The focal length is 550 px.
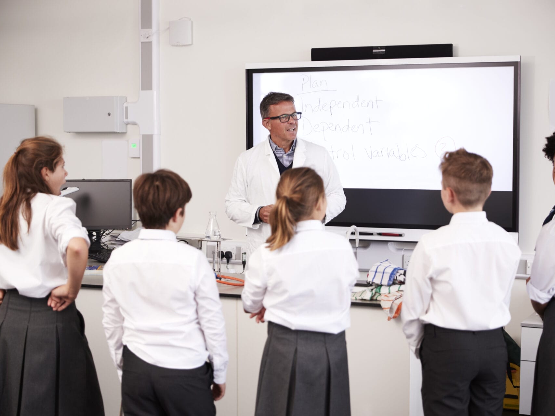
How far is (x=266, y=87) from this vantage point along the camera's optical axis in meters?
3.66

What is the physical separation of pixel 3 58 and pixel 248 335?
3210 mm

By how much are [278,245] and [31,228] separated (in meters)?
0.89

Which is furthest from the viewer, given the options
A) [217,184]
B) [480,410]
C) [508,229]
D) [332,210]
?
[217,184]

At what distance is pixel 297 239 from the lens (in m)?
1.63

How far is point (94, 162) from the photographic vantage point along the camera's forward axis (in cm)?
418

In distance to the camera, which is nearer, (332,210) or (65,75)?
(332,210)

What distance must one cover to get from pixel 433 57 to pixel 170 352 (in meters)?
2.59

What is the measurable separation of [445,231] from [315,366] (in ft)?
1.86

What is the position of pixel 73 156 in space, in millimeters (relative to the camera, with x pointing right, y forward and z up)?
(-1564, 4225, 393)

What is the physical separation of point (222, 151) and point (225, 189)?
0.27m

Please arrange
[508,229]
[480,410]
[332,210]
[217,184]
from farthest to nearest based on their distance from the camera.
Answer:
[217,184]
[508,229]
[332,210]
[480,410]

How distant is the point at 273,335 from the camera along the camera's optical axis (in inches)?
66.6

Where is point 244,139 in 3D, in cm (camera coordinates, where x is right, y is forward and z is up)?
(-23, 384, 48)

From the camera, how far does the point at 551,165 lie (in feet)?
11.0

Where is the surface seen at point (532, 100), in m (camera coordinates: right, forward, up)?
(1.56, 3.35, 0.66)

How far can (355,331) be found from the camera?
2442 mm

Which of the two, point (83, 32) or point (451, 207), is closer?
point (451, 207)

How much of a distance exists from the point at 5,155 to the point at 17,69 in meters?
0.72

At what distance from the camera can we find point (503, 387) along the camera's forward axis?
173 cm

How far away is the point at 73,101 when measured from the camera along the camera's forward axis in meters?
4.06

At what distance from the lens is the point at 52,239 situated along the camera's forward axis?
190 centimetres

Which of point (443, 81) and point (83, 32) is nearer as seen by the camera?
point (443, 81)
